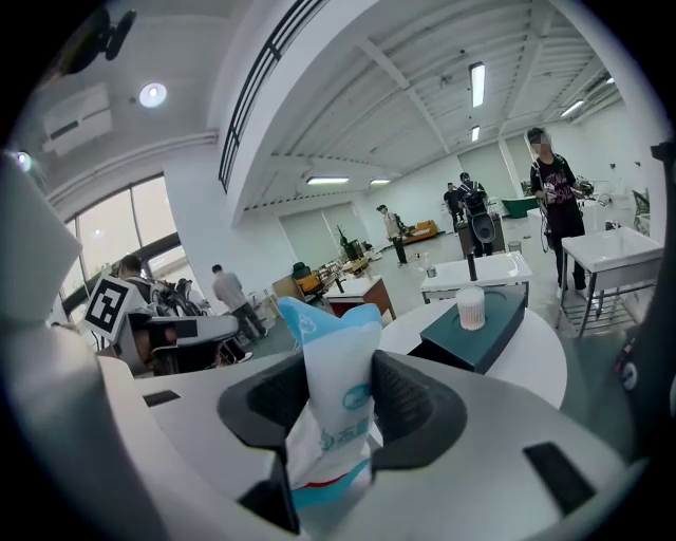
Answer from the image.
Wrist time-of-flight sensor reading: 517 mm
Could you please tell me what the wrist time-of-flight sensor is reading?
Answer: The wrist time-of-flight sensor is reading 517 mm.
Let me know the depth of the box at 482,327. [feet] Number only.
Answer: 0.9
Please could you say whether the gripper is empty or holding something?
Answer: Holding something
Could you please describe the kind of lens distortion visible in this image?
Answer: Strong fisheye curvature with dark corners
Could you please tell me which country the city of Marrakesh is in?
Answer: Marrakesh is in Morocco.
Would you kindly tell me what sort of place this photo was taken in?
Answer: It was taken in a large, bright indoor room with white walls and several people working at tables.
